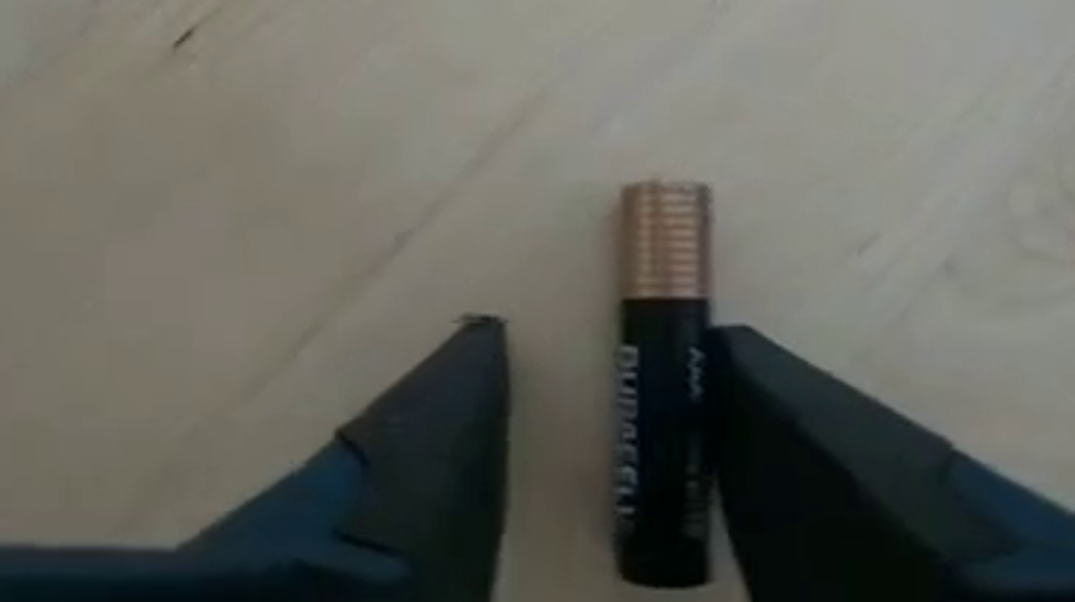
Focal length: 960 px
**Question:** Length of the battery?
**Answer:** 0.039 m

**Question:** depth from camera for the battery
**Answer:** 0.094 m

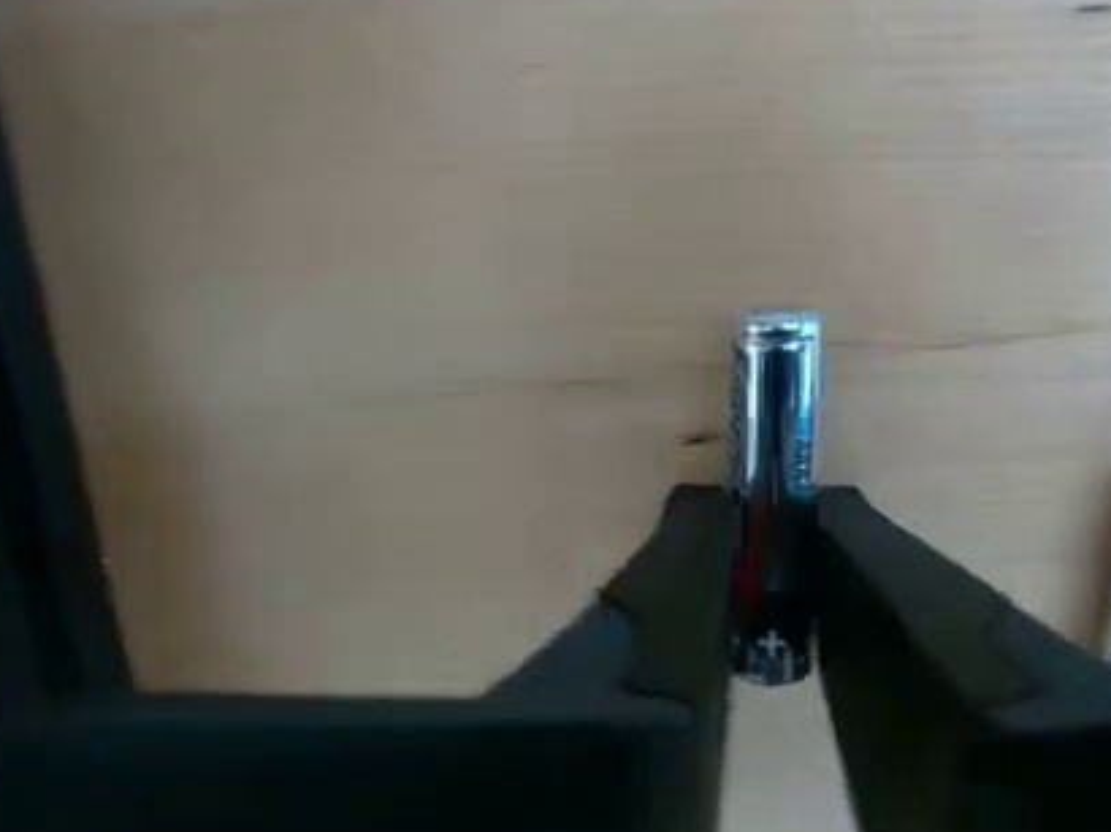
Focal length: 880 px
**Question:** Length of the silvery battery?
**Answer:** 0.041 m

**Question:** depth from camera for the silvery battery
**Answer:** 0.094 m

